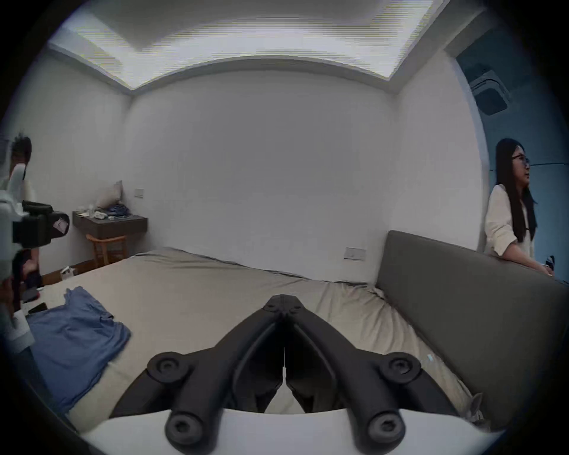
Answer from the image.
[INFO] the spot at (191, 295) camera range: 77.1 centimeters
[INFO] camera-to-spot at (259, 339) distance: 6.8 centimeters
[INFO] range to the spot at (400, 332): 63.1 centimeters
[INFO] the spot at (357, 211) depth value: 123.8 centimeters
